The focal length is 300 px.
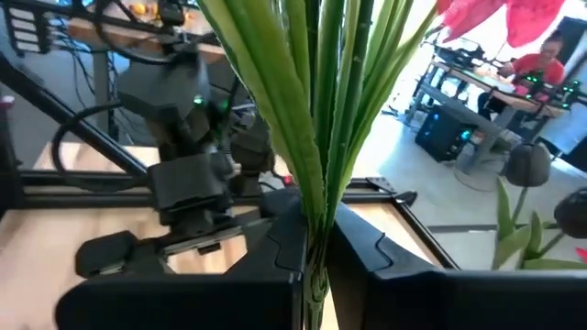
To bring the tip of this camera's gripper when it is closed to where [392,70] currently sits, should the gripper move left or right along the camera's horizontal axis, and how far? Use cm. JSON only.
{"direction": "right", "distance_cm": 1.8}

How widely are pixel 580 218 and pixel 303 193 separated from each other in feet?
0.846

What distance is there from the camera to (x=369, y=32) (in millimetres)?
78

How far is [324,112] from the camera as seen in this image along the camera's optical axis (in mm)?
83

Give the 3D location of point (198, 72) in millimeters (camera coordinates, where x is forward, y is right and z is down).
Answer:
(242, -76, -73)

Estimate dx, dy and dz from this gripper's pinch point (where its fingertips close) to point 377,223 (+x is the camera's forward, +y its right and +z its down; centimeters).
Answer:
(53.4, 17.4, 11.2)

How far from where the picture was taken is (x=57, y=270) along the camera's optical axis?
0.382 m

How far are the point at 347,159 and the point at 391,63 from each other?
30mm

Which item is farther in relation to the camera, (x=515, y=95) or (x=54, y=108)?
(x=515, y=95)

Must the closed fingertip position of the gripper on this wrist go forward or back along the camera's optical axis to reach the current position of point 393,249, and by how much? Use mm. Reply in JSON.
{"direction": "back", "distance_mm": 42}

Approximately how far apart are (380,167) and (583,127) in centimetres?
302.0

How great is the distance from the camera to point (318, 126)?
0.084 meters

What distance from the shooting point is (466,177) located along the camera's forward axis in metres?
3.021

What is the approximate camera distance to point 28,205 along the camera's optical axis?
0.443 m

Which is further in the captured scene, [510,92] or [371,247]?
[510,92]

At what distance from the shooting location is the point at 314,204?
0.088 meters

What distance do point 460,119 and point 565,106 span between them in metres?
1.010

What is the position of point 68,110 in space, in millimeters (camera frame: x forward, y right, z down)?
(387, -293, -68)

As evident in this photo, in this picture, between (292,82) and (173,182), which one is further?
(173,182)

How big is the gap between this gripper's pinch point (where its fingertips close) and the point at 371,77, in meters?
0.051

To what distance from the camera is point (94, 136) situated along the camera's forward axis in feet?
1.363

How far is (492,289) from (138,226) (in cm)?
52.1

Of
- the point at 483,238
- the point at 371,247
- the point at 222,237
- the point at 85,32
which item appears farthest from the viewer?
the point at 483,238

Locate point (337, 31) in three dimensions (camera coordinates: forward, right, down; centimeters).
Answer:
(7.7, 1.2, -3.4)

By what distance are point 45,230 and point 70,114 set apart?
177mm

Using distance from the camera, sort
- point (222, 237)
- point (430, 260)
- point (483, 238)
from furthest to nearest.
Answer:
point (483, 238), point (430, 260), point (222, 237)

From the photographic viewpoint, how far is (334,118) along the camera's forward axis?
83 mm
